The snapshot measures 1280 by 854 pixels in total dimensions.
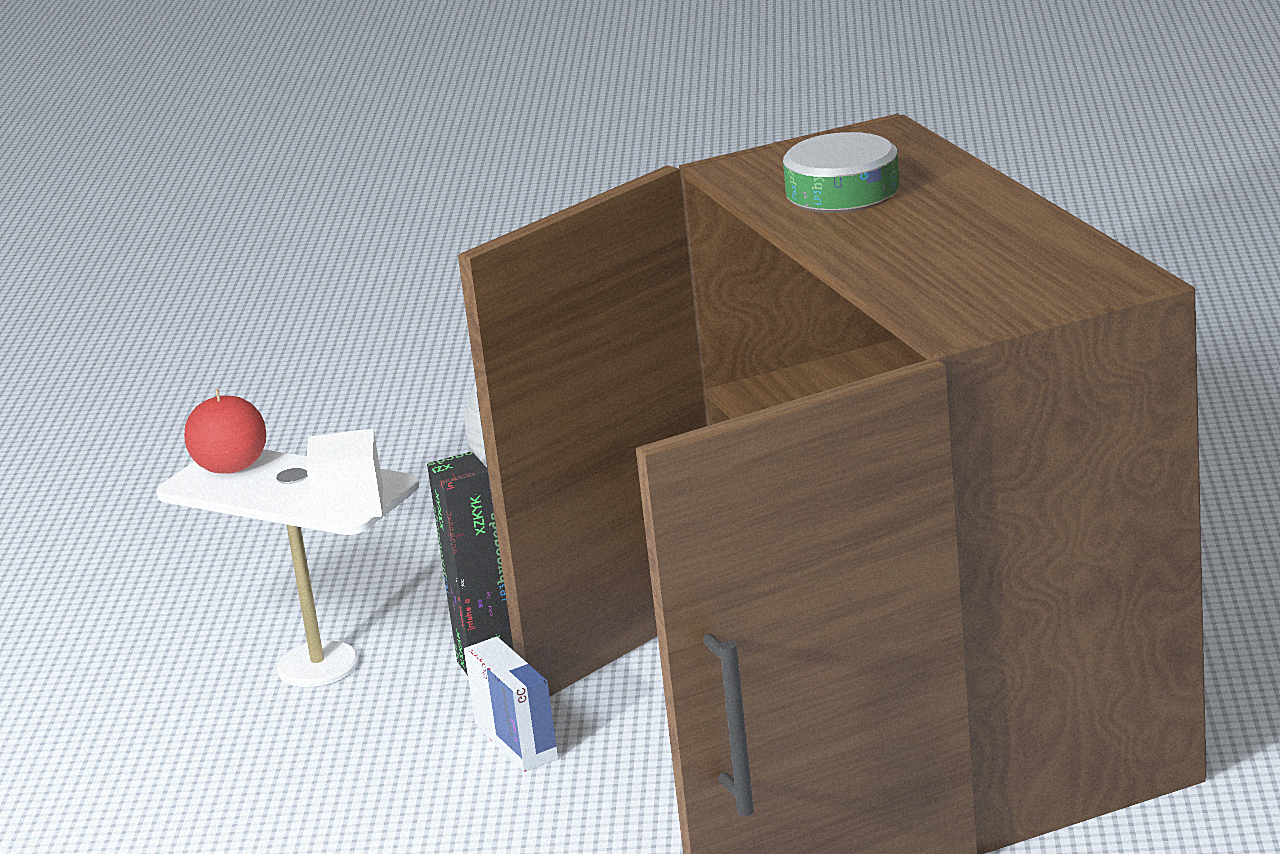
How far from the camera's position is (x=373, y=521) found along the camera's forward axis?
220.9 cm

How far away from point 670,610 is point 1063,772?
36.8 centimetres

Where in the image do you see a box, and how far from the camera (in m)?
[511,703], 2.148 m

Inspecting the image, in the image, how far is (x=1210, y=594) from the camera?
2.305m

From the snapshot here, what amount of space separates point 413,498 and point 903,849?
0.798 m

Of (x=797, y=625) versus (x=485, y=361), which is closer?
(x=797, y=625)

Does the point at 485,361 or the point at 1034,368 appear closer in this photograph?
the point at 1034,368

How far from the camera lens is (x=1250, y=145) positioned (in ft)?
10.547

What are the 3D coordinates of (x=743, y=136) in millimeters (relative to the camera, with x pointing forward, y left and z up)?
(3420, -125, 350)

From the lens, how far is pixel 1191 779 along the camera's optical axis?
2.054m

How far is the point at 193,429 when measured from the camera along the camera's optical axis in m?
2.278

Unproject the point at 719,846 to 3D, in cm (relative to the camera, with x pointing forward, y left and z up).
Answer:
(188.9, -5.3, -27.9)

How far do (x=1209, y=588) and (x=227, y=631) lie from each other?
824mm

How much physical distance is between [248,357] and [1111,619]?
4.101 feet

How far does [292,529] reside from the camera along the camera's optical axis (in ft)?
7.507

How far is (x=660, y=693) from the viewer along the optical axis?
2.254m

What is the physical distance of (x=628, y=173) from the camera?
3345 millimetres

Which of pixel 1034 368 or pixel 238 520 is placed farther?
pixel 238 520

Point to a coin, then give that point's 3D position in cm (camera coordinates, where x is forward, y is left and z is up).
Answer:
[291, 476], at (228.3, 28.0, -4.0)
